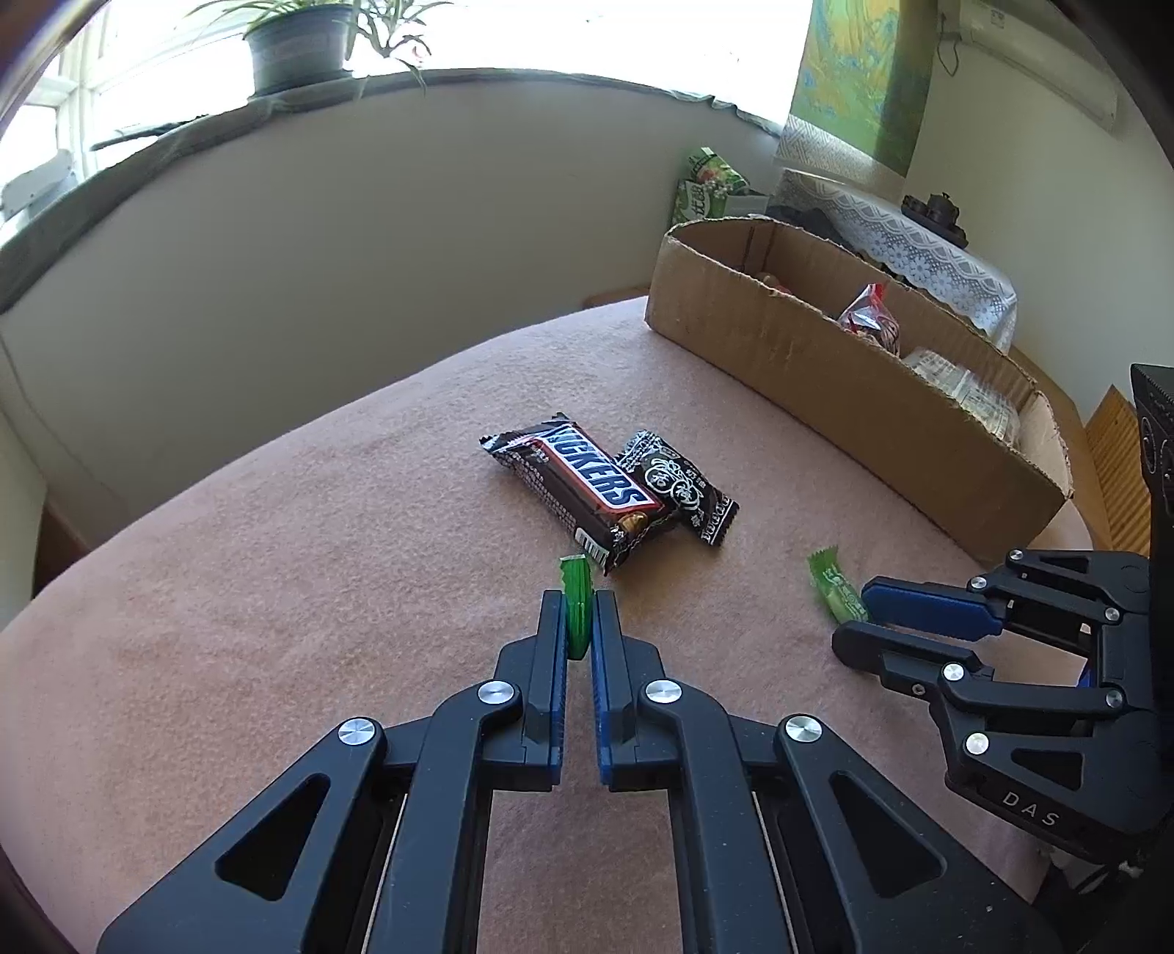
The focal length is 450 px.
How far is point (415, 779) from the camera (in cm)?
5.4
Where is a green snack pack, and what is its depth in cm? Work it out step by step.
Position in the image: (577, 571)
Endpoints: (574, 555), (582, 657)
Size in the image = sqrt((582 - 574)^2 + (657 - 555)^2) = 102 px
Actual size: about 2.7 cm
Depth = focal length * actual size / size in the image = 450 * 2.7 / 102 = 11.9 cm
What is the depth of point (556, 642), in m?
0.097
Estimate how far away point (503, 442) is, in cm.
17.3
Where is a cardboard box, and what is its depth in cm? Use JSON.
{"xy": [947, 488], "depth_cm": 16.1}
